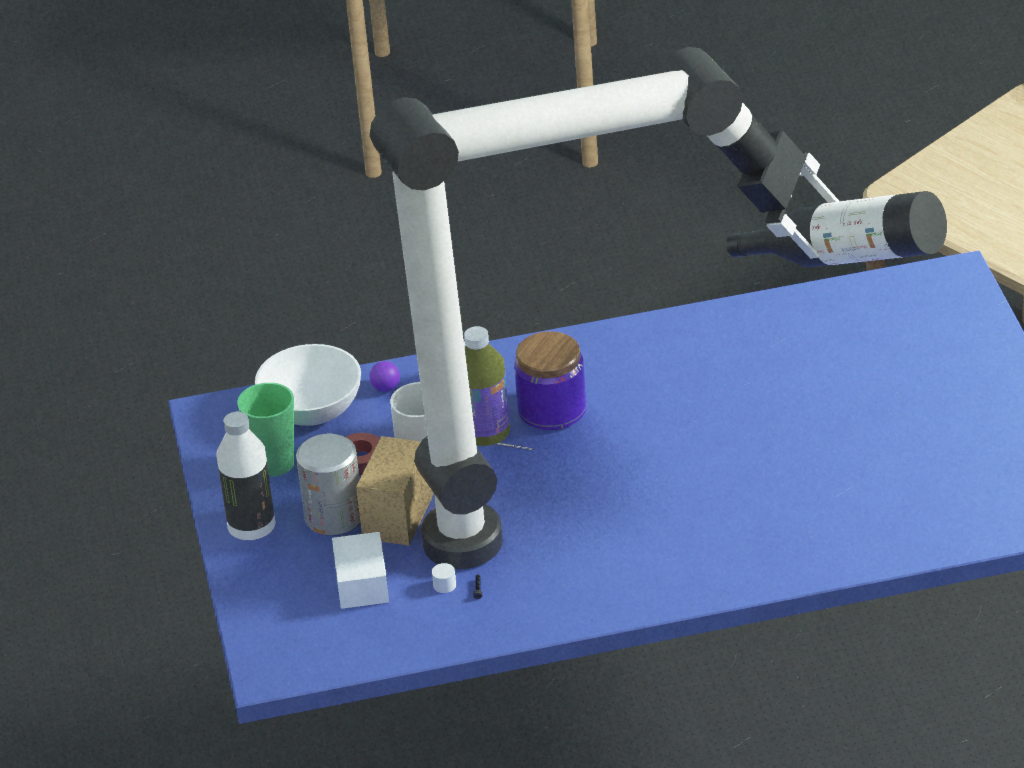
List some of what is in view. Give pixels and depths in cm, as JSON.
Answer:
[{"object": "bottle", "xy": [855, 231], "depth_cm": 433.3}]

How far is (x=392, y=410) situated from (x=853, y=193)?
183.1 cm

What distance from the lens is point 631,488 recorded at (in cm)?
450.0

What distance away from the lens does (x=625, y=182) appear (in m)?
6.23

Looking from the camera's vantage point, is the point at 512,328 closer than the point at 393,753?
No

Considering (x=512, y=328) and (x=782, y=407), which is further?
(x=512, y=328)

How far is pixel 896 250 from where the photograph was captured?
4312 mm

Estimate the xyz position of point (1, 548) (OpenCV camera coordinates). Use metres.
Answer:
(-0.792, 0.255, 5.582)

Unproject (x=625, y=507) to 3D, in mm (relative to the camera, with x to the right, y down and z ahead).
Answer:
(141, 154, 4472)

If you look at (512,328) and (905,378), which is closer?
(905,378)

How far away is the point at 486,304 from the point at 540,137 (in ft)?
6.17

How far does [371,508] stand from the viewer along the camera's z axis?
4.42 m

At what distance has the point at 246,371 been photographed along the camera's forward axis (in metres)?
5.89

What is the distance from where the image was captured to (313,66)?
21.580ft

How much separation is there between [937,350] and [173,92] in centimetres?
225.7

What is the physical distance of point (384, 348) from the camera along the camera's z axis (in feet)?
19.39

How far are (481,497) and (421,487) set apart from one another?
134mm

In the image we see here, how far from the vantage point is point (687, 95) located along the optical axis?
4.20 m
